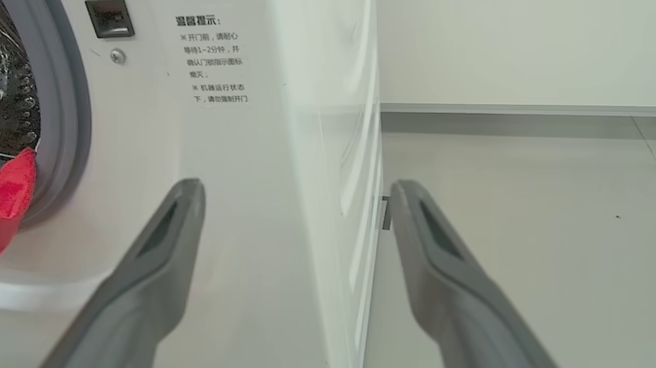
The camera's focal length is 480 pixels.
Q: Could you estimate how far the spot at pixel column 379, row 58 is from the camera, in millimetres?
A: 934 mm from the camera.
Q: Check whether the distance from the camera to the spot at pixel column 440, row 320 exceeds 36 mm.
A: yes
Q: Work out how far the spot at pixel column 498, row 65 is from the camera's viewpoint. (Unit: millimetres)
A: 913 mm.
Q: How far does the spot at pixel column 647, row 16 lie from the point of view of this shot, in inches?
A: The depth is 32.8 in.
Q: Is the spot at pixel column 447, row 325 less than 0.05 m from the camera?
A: no
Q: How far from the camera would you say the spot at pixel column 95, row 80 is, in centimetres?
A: Somewhere near 27.0 cm.
